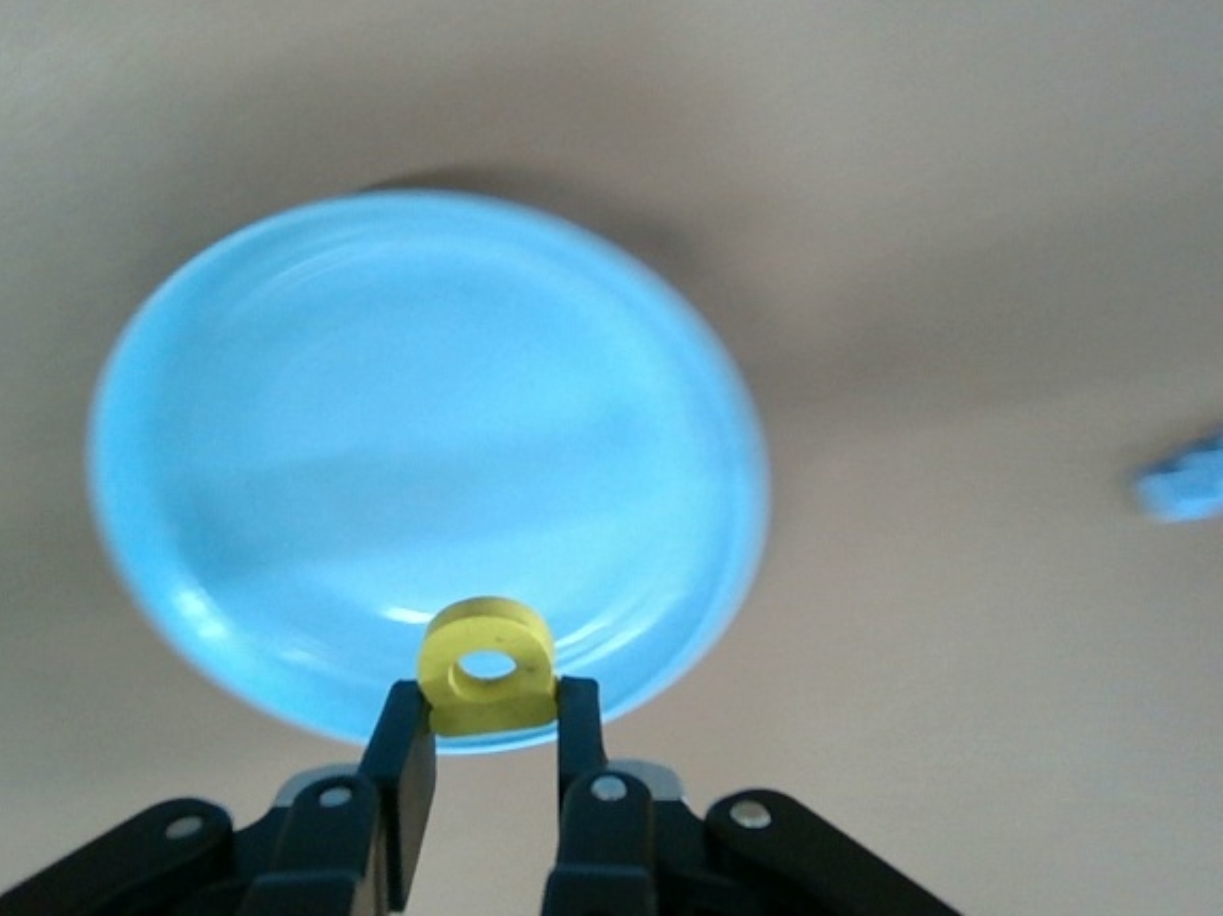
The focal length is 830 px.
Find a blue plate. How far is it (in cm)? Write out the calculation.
Pixel: (395, 404)
Opposite edges: (93, 492), (756, 429)
Size in the image = √((756 − 93)² + (492 − 429)²) = 666 px
Actual size ≈ 19.3 cm
Depth = focal length × actual size / size in the image = 830 × 19.3 / 666 = 24.1 cm
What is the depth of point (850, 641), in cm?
30.0
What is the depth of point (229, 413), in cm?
24.8
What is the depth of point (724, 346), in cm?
24.6
